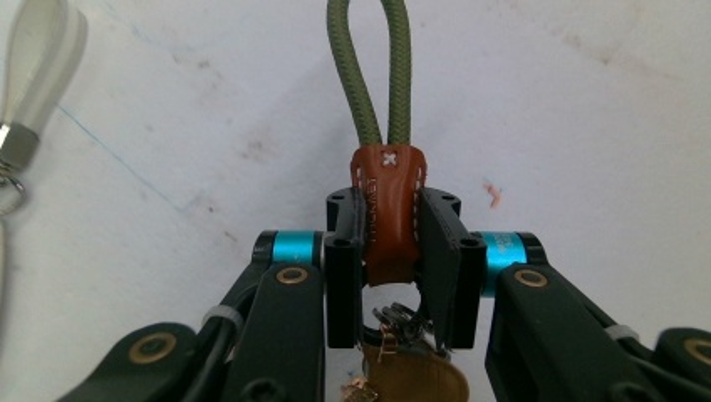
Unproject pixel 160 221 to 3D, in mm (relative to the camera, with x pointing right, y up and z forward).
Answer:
(-85, -9, 157)

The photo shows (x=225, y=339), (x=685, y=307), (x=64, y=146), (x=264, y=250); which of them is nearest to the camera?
(x=225, y=339)

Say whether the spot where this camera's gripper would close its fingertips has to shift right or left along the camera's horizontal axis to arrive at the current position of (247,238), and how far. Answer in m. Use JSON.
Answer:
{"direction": "left", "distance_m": 0.056}

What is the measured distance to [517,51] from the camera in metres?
0.177

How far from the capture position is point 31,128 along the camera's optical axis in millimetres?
167

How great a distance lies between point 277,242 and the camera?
0.087 m

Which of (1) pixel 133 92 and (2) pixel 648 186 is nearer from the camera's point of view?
(2) pixel 648 186

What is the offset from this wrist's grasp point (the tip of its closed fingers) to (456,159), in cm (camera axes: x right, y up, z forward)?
(3.5, 2.6, 4.8)

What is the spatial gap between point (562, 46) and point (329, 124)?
0.397 feet

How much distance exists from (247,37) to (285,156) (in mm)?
69

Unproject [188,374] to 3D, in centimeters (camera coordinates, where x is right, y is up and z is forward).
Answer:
(-2.5, -2.6, 5.4)

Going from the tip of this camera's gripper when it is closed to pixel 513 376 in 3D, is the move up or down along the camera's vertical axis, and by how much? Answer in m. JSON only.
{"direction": "down", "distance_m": 0.026}

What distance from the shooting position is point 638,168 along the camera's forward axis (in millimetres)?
158

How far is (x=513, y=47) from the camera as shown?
0.178m

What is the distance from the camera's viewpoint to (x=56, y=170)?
0.166m

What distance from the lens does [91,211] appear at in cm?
16.0

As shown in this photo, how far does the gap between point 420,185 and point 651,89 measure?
13.3 centimetres

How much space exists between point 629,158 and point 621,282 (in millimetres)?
56

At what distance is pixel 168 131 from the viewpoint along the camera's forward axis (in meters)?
0.170

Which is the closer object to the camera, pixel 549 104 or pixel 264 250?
pixel 264 250

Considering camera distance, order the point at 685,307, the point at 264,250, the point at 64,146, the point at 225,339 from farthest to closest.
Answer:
1. the point at 64,146
2. the point at 685,307
3. the point at 264,250
4. the point at 225,339

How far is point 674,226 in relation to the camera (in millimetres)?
151

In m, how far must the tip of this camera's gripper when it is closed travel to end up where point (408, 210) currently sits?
0.008

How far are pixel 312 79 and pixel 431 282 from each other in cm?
12.1

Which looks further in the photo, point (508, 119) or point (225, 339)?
point (508, 119)

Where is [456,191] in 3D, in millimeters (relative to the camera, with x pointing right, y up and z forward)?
(44, 4, 158)

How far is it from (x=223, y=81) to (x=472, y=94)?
0.391 feet
